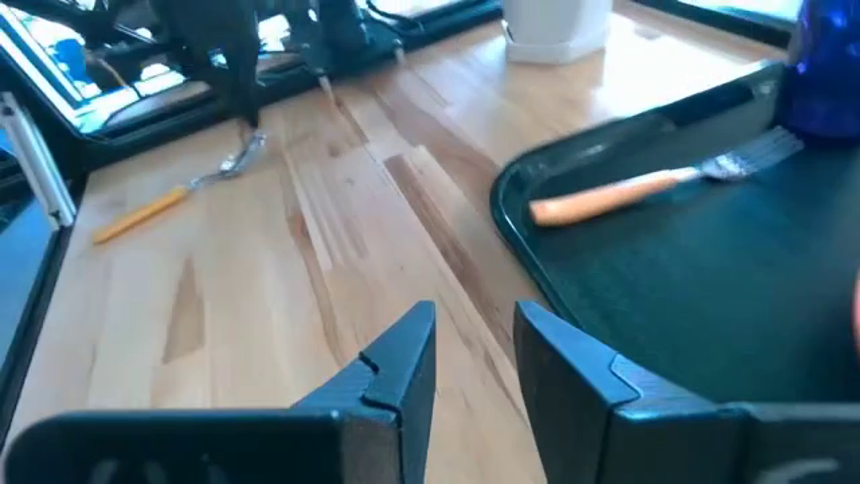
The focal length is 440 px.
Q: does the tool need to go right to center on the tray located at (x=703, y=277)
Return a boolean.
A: True
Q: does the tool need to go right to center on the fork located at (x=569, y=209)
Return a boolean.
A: True
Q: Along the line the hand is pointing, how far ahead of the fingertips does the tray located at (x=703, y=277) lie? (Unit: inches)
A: Around 6.0 inches
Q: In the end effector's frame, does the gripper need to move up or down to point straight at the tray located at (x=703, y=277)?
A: Down
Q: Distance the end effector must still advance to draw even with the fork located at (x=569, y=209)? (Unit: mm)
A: Around 208 millimetres
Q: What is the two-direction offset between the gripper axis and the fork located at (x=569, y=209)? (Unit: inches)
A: Right 3.3 inches; down 1.2 inches
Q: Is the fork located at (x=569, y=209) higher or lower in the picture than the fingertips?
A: Higher
